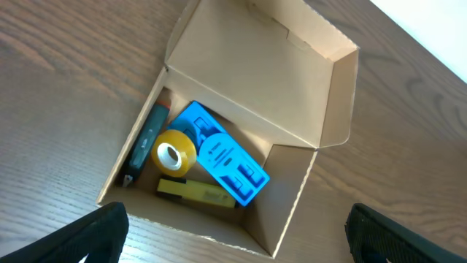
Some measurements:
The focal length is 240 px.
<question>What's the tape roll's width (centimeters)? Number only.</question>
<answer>5.2</answer>
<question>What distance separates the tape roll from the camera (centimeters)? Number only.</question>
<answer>28.3</answer>
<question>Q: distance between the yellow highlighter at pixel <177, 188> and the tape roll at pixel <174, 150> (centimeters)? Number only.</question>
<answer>5.4</answer>
